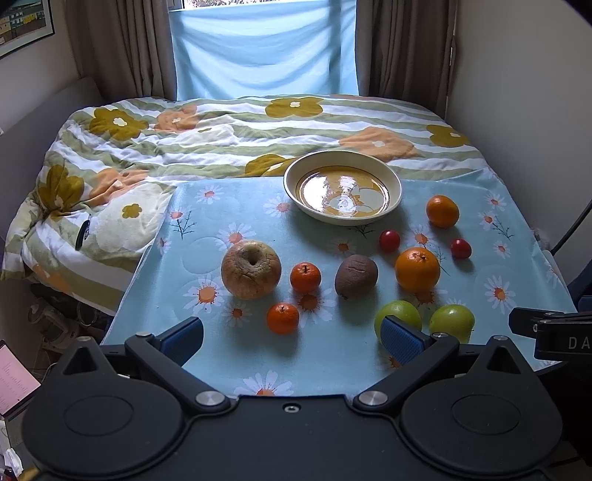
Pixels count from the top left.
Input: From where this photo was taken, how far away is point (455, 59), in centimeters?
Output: 101.8 cm
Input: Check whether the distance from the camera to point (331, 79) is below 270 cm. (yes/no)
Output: yes
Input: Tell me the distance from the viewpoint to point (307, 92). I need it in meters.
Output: 1.492 m
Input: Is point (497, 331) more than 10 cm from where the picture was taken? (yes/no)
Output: yes
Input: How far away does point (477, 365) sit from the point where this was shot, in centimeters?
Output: 6.8 cm
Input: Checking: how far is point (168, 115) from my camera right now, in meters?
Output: 1.186 m
